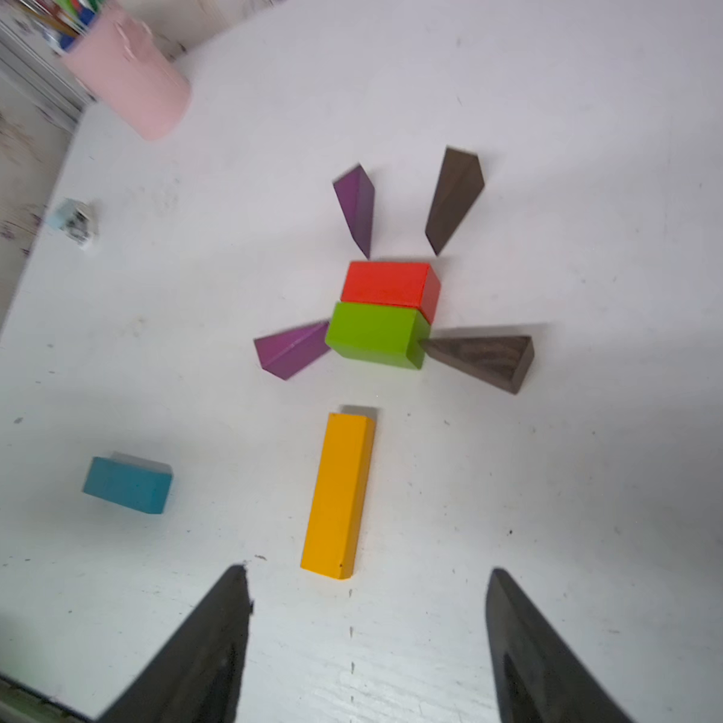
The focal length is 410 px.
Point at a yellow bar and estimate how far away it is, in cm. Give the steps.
Position in the image: (339, 494)
Endpoints: (314, 491), (364, 499)
Size in the image = √((364 - 314)² + (499 - 491)²) = 51 px
Real size ≈ 3.2 cm
Distance = focal length × real size / size in the image = 410 × 3.2 / 51 = 25.7 cm
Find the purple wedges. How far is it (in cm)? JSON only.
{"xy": [358, 203], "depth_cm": 30.8}
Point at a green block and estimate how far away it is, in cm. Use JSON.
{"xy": [376, 335], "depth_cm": 25.9}
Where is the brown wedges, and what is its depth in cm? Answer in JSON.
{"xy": [454, 194], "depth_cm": 27.7}
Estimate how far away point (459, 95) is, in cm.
33.2
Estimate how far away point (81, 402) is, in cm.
41.8
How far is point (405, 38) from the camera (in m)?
0.384
